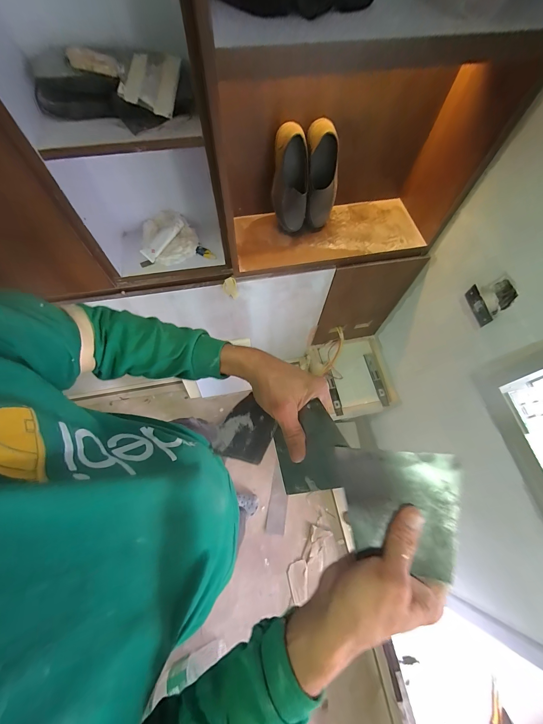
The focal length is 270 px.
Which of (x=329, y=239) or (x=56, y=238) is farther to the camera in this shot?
(x=329, y=239)

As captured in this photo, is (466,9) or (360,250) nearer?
(466,9)

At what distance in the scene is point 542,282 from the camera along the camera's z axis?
30.48 inches

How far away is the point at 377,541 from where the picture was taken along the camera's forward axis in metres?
0.248

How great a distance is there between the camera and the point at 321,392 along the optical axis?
299 mm

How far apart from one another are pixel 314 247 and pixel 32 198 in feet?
2.455

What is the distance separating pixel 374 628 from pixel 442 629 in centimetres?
191.7

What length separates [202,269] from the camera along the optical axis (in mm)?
887

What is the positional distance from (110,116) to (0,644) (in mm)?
810

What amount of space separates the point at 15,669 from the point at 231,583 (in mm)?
1177

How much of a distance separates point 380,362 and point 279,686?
1368 mm

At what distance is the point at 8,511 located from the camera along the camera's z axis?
0.534 ft

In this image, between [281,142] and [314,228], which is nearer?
[281,142]

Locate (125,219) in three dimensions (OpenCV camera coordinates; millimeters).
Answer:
(-453, -443, 852)

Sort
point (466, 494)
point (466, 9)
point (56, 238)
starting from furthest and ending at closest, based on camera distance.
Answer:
point (466, 494), point (56, 238), point (466, 9)

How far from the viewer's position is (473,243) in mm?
840

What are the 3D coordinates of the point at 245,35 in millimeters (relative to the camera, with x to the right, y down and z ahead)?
(-45, -566, 475)

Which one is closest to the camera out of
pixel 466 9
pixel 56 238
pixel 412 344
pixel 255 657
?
pixel 255 657

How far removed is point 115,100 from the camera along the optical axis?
522 millimetres

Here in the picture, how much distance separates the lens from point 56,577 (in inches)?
7.14

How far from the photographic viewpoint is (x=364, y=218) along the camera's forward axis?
1000mm

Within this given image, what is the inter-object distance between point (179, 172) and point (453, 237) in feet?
2.726

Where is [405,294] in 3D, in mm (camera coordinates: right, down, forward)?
(564, -283, 1153)
